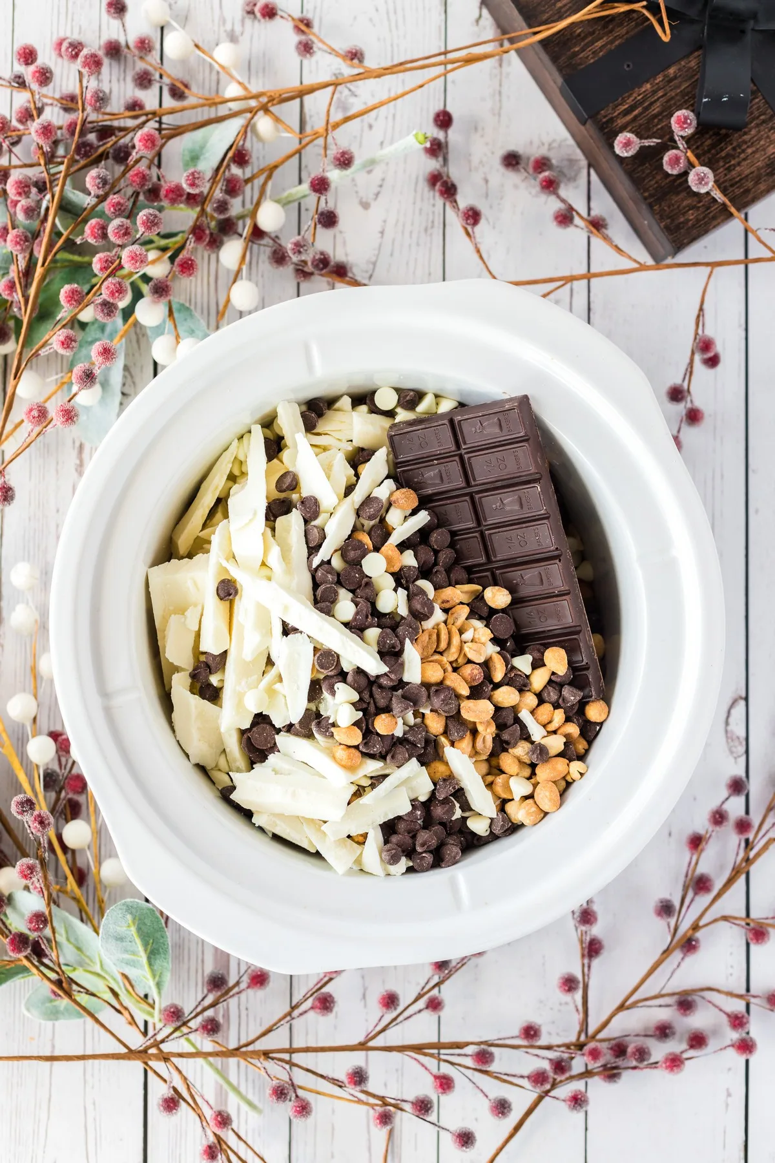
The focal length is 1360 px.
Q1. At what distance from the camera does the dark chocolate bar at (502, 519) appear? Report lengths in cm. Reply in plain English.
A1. Looking through the camera, the dark chocolate bar at (502, 519) is about 58.4 cm away.

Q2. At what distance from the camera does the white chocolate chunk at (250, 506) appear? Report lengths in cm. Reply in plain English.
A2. Looking through the camera, the white chocolate chunk at (250, 506) is about 57.3 cm away.

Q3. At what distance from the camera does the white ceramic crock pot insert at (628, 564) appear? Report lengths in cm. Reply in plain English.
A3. Looking through the camera, the white ceramic crock pot insert at (628, 564) is about 57.0 cm away.

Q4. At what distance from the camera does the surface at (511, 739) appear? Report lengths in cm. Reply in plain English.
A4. Looking through the camera, the surface at (511, 739) is about 58.2 cm away.

